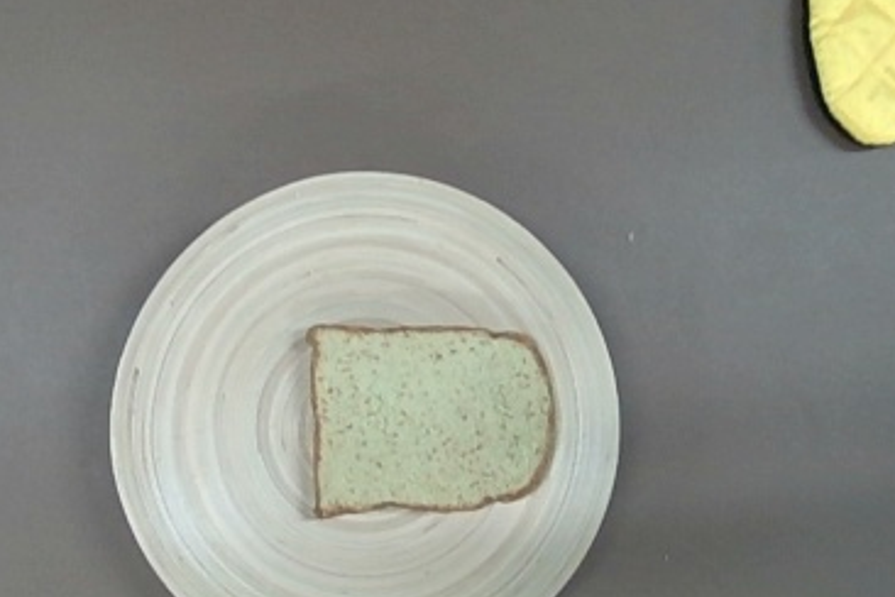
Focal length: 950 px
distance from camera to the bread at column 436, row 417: 57.6 centimeters
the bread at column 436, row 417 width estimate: 14.4 centimeters
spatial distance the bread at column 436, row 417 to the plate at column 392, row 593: 11.5 centimeters
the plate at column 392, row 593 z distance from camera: 59.5 centimeters
